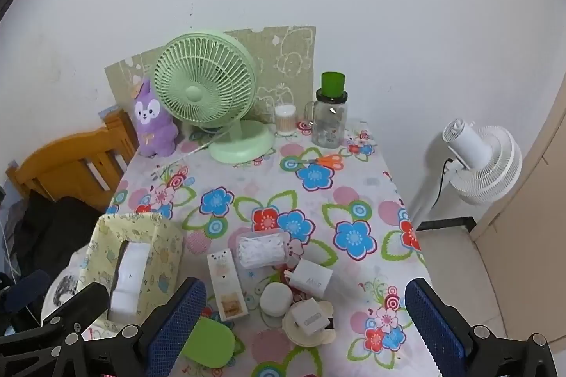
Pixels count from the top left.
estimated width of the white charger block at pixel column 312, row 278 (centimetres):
5.6
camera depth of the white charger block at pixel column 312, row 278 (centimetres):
35.9
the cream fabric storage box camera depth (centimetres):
32.3
